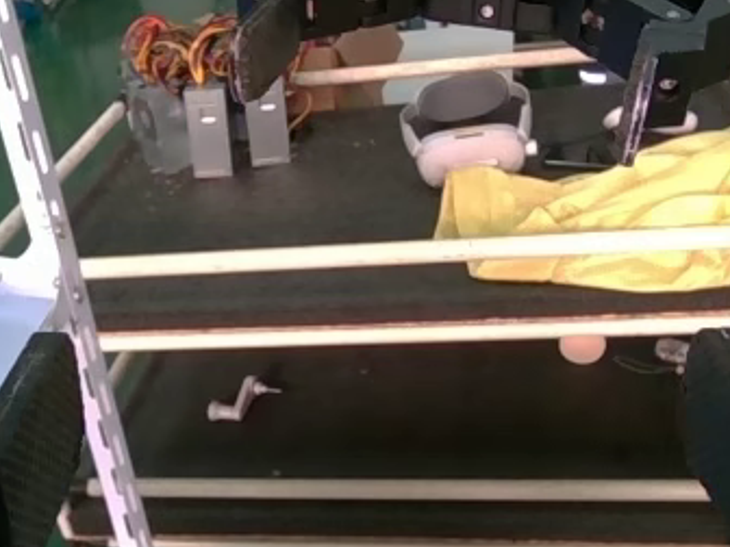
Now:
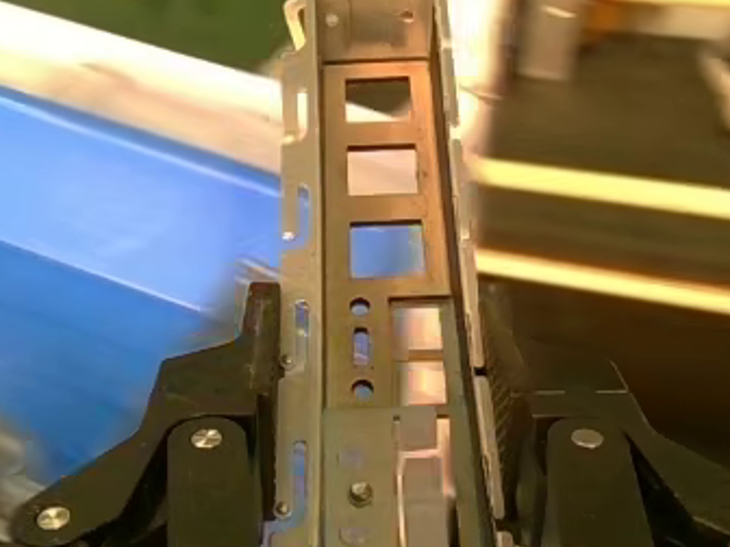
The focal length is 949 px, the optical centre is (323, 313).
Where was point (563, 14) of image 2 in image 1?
[267, 107]
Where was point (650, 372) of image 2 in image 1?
[416, 400]
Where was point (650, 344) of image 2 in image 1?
[415, 375]
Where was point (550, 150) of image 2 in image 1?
[272, 228]
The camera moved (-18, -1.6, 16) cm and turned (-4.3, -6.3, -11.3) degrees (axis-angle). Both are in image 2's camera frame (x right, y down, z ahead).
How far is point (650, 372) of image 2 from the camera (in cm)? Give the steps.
Match in image 1: (416, 400)
Lens distortion: small
With the camera's turn undone = (416, 400) rotated by (4.3, 6.3, 11.3) degrees = (509, 357)
Disparity in x = 509 - 650 = -141 px
Pixels from centre = 509 - 323 = 186 px
Depth = (focal length · move right - pixels from centre · move ahead) / disparity = (949 · (-18) - 186 · 16) / (-141) = (-17082 - 2976) / (-141) = -20058 / (-141) = 142.3 cm
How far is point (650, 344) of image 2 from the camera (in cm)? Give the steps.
Match in image 1: (415, 375)
Lens distortion: small
With the camera's turn undone = (415, 375) rotated by (4.3, 6.3, 11.3) degrees = (514, 332)
Disparity in x = 514 - 650 = -136 px
Pixels from centre = 514 - 323 = 191 px
Depth = (focal length · move right - pixels from centre · move ahead) / disparity = (949 · (-18) - 191 · 16) / (-136) = (-17082 - 3056) / (-136) = -20138 / (-136) = 148.1 cm
